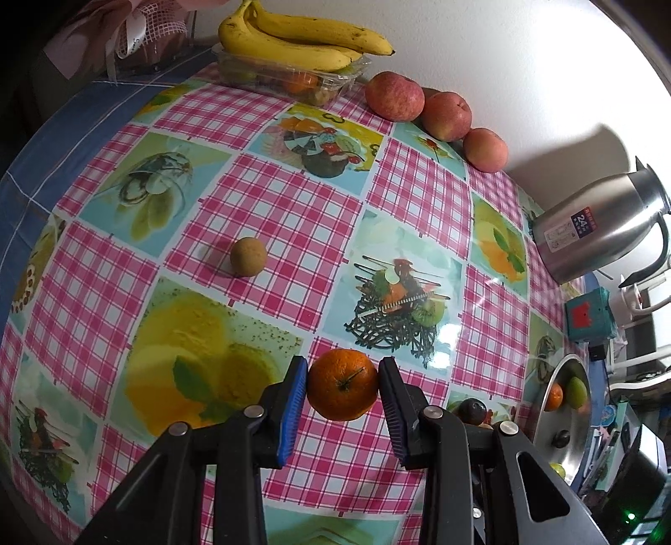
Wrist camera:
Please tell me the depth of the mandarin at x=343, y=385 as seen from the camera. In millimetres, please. 109 millimeters
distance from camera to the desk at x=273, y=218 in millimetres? 190 millimeters
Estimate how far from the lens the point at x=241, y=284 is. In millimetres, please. 169 millimeters
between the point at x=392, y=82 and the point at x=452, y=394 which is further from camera the point at x=392, y=82
